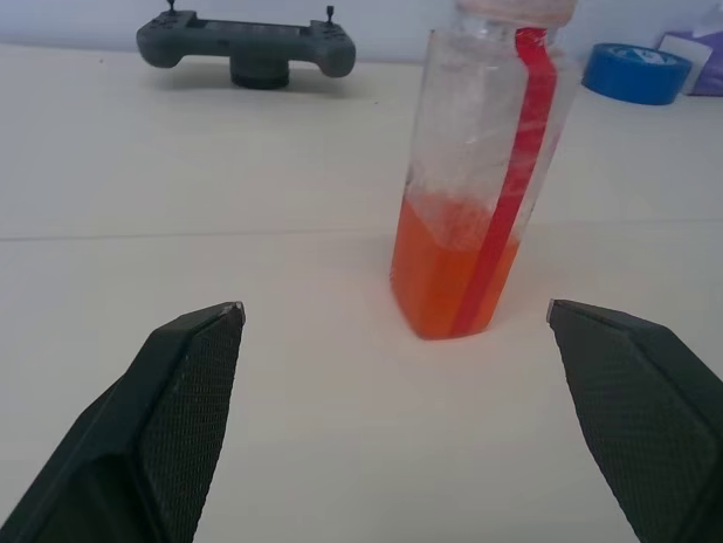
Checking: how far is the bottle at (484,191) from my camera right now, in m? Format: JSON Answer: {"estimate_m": 0.184}
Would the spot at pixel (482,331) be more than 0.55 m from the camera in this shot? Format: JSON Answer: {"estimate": false}
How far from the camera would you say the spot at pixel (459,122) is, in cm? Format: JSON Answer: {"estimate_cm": 17.5}
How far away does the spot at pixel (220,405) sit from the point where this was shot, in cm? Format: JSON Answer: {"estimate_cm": 8.7}
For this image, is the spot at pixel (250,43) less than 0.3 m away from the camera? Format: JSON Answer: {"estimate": false}
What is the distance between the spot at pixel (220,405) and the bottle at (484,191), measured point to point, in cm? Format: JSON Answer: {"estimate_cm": 13.6}
